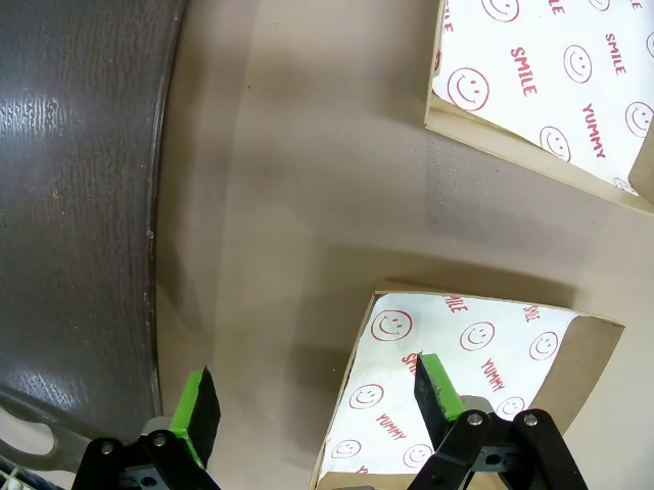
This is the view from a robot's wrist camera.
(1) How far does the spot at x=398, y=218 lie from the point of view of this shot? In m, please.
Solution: 0.150 m
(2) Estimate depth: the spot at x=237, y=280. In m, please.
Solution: 0.158 m
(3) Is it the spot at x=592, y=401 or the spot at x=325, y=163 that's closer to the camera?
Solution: The spot at x=325, y=163
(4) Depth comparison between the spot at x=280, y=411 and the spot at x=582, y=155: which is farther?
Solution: The spot at x=280, y=411
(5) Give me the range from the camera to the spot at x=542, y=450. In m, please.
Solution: 0.072 m
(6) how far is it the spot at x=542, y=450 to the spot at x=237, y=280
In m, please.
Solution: 0.131 m
